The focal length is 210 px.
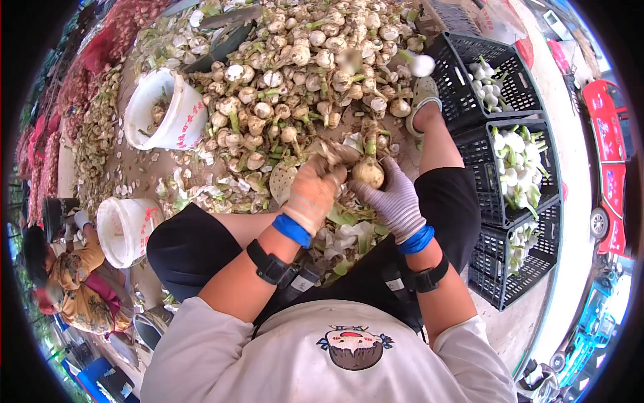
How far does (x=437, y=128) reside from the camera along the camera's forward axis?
19.21 inches

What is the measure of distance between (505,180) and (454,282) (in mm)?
449

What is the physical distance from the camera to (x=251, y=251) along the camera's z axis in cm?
25.9

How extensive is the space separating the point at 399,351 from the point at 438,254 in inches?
5.88

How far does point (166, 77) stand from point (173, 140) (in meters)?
0.233

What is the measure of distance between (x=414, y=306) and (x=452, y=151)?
0.380 metres

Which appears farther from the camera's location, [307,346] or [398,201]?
[398,201]

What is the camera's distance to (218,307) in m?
0.224

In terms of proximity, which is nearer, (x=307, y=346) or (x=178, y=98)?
(x=307, y=346)

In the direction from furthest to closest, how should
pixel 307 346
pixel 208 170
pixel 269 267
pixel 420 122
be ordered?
pixel 208 170
pixel 420 122
pixel 269 267
pixel 307 346

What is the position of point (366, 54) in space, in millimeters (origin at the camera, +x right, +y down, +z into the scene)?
(120, -429, 455)

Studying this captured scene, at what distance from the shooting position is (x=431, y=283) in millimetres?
254

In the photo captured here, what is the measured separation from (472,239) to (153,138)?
773 mm

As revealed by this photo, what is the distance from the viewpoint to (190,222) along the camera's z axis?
33.5 centimetres

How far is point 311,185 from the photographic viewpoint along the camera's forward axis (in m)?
0.254

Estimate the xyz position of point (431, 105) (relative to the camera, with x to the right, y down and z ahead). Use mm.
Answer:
(338, -319, 531)

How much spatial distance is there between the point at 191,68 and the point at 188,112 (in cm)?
22.4

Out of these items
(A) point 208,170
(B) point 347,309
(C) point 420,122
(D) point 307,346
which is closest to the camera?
(D) point 307,346

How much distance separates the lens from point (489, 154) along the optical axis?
414 millimetres

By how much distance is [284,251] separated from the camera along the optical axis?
0.258 meters

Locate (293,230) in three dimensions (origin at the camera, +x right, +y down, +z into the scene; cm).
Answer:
(-3.8, 2.9, 26.0)

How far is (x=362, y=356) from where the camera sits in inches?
6.43
